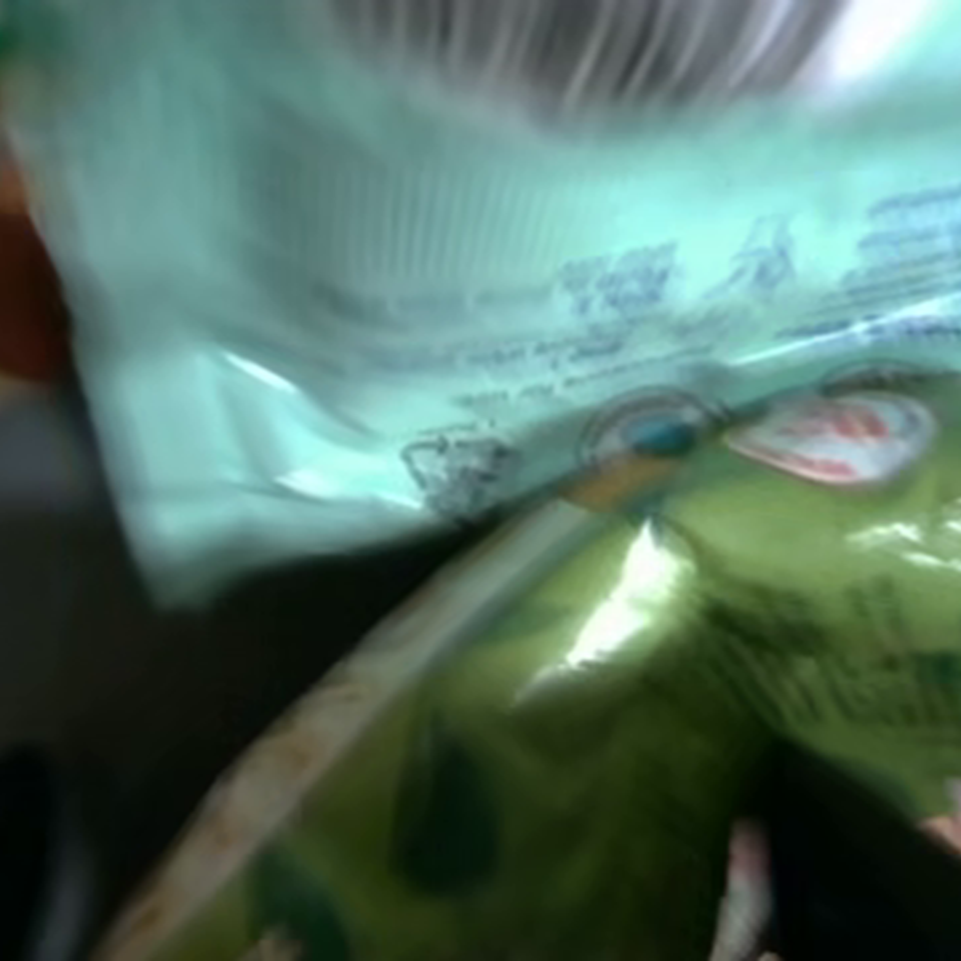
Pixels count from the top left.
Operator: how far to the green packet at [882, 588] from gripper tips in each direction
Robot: Reaching the green packet at [882, 588] means the fingers travel 4.2 cm right, 3.2 cm up and 0.9 cm back.
